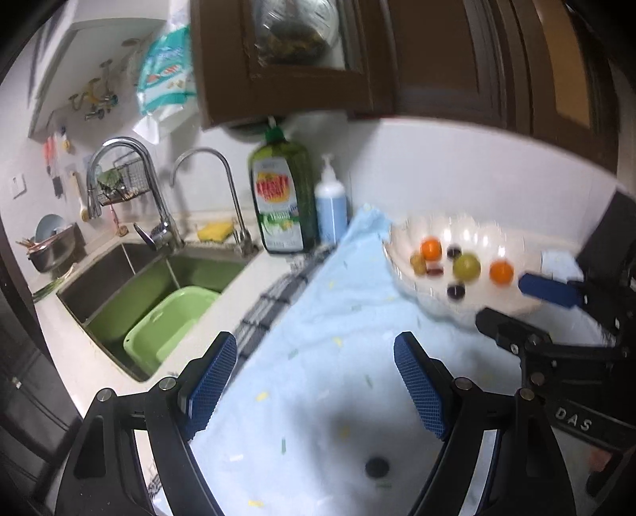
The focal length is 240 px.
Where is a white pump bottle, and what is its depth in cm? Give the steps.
Location: (330, 206)
Opposite edges: (316, 200), (346, 197)
Span in the image = √((346 - 316)² + (200 - 197)²) = 30 px
Real span ≈ 5.7 cm
Depth = focal length × real span / span in the image = 240 × 5.7 / 30 = 45.6 cm
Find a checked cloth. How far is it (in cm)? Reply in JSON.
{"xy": [270, 301], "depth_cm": 37.1}
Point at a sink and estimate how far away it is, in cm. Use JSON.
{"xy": [119, 278], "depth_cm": 78.0}
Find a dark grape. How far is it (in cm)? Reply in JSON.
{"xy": [377, 466], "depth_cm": 15.8}
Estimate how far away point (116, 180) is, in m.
0.669
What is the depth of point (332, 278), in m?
0.402
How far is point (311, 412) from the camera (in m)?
0.219
